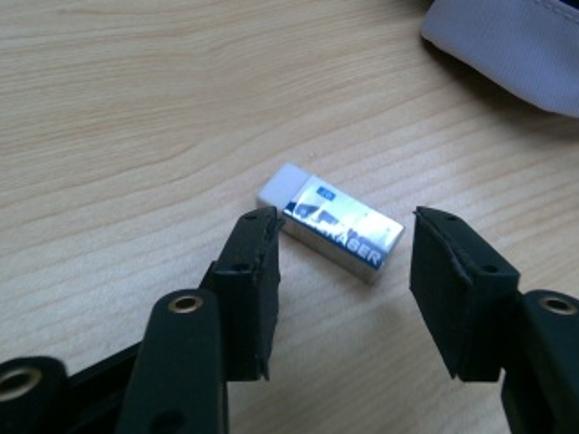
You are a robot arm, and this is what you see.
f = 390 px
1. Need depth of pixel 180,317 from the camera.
6.5 centimetres
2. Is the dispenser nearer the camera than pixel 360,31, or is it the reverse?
not in the image
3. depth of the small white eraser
11.6 centimetres
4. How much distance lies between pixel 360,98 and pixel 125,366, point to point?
13.2 centimetres
